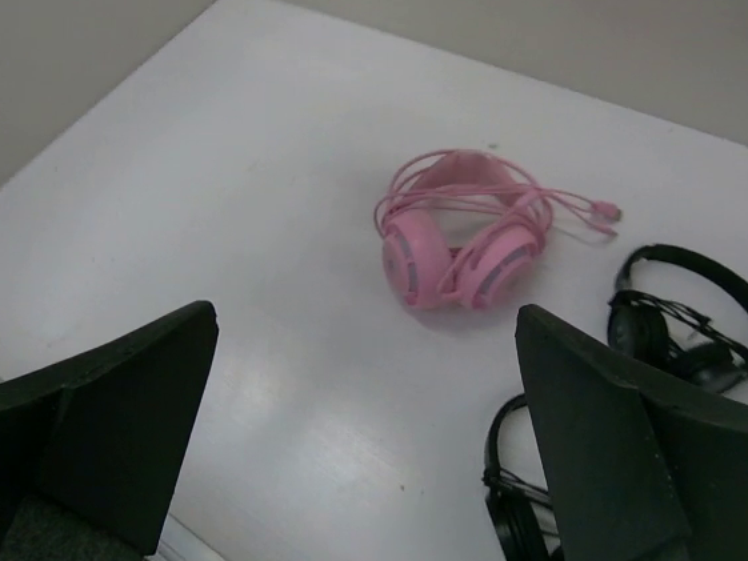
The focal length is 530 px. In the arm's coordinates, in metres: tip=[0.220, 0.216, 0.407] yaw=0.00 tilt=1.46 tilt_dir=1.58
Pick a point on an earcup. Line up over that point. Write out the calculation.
Earcup: at (418, 257)
Going straight down, the gripper lands at: (428, 506)
Offset right in the image ≈ 0.002 m
Offset up in the image ≈ 0.204 m
Image right, in the arm's axes = (cos(yaw), sin(yaw)) = (cos(0.00), sin(0.00)) = (1.000, 0.000)
Image up, in the arm's axes = (-sin(yaw), cos(yaw)) = (0.000, 1.000)
Move = offset right × image right + offset up × image up = 0.002 × (1.000, 0.000) + 0.204 × (0.000, 1.000) = (0.002, 0.204) m
New position = tip + move = (0.220, 0.216) + (0.002, 0.204) = (0.222, 0.420) m
Distance to move = √(0.002² + 0.204²) = 0.204 m
Lined up to begin with (within 0.02 m)? 0.204 ≥ 0.02, so no
